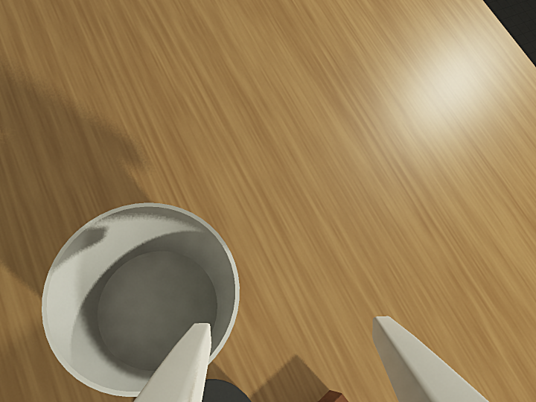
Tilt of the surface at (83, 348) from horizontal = 85 deg
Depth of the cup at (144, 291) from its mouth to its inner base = 2.7 in
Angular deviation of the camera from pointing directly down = 22 deg
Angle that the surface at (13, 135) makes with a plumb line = 90 deg
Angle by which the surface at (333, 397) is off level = 89 deg
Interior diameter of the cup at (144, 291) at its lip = 3.4 in
